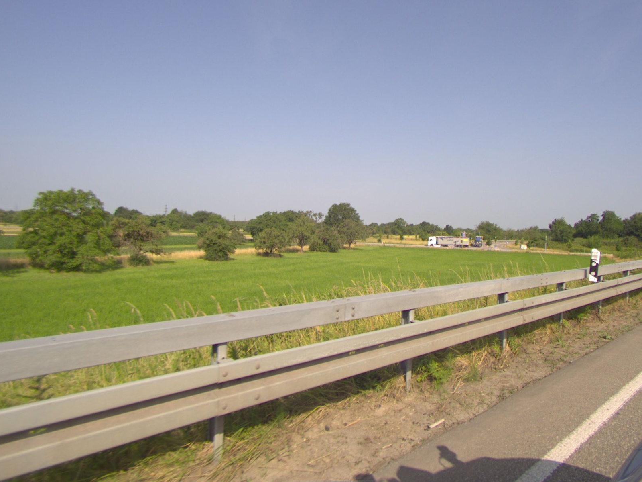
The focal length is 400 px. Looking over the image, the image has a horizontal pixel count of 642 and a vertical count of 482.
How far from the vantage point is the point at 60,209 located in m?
50.6

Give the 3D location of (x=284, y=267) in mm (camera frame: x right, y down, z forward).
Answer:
(-5068, 3553, 56259)

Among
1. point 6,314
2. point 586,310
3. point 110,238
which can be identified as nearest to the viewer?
point 586,310

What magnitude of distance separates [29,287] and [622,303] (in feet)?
127

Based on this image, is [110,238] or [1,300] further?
[110,238]

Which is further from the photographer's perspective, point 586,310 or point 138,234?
point 138,234

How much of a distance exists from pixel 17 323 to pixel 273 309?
561 inches

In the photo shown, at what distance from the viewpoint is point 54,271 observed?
45271 millimetres

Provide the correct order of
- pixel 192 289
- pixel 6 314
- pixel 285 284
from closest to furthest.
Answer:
pixel 6 314 < pixel 192 289 < pixel 285 284

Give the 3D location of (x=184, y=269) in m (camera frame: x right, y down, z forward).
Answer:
(-16.72, 3.38, 49.87)

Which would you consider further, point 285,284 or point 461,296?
point 285,284

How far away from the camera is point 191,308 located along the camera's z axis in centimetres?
2742

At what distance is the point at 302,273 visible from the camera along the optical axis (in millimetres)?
51130

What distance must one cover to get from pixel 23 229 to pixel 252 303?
1321 inches

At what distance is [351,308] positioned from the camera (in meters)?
28.5

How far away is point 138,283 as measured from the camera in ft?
121

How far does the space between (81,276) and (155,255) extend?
25.7 metres

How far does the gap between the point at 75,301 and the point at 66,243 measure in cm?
2053

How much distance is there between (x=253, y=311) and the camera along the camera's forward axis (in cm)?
2749

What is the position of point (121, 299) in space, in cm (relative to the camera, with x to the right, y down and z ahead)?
(-1451, 411, 2979)

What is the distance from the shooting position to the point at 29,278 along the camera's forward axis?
39485mm

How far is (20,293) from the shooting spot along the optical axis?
97.1ft

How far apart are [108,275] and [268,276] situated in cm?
1654
